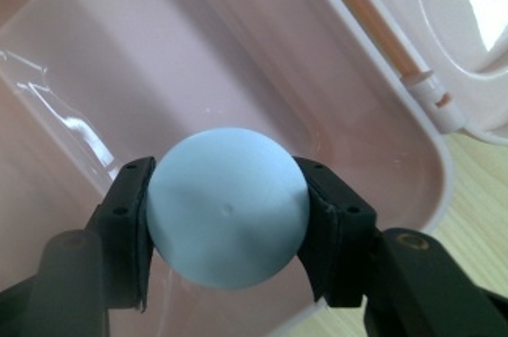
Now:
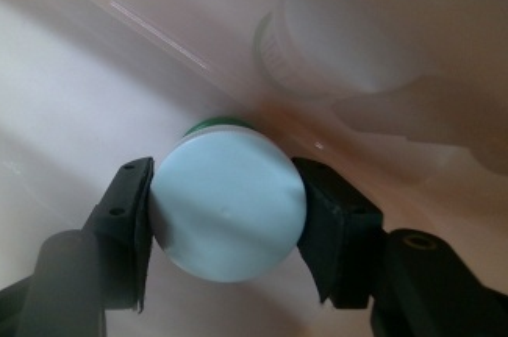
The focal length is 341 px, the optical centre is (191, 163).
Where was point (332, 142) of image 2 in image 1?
[294, 97]
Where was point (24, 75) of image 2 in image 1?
[129, 1]
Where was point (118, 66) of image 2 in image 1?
[187, 14]
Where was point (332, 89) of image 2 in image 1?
[302, 66]
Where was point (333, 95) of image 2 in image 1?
[302, 70]
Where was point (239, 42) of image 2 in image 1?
[260, 23]
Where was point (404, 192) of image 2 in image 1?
[325, 138]
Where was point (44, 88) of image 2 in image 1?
[138, 12]
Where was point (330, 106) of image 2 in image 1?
[299, 76]
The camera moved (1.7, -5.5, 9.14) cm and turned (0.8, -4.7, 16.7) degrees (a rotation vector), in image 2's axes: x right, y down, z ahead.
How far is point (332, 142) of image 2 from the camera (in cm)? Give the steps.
In image 1: (294, 97)
Lens distortion: small
Without the rotation = (294, 97) rotated by (-0.8, 4.7, -16.7) degrees = (301, 69)
Shift in y = 69 - 142 = -73 px
Pixels from centre = 69 - 163 = -94 px
Depth = (focal length × move down - pixels from centre × move ahead) / shift = (341 × (-5.5) - (-94) × 9.14) / (-73) = (-1875.5 - (-859.16)) / (-73) = -1016.34 / (-73) = 13.9 cm
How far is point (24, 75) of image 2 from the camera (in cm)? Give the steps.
In image 1: (129, 1)
Lens distortion: small
Without the rotation = (129, 1) rotated by (-0.8, 4.7, -16.7) degrees = (115, 29)
Shift in x = 115 - 24 = 91 px
Pixels from centre = 115 - 191 = -76 px
Depth = (focal length × move right - pixels from centre × move ahead) / shift = (341 × 1.7 - (-76) × 9.14) / 91 = (579.7 - (-694.64)) / 91 = 1274.34 / 91 = 14.0 cm
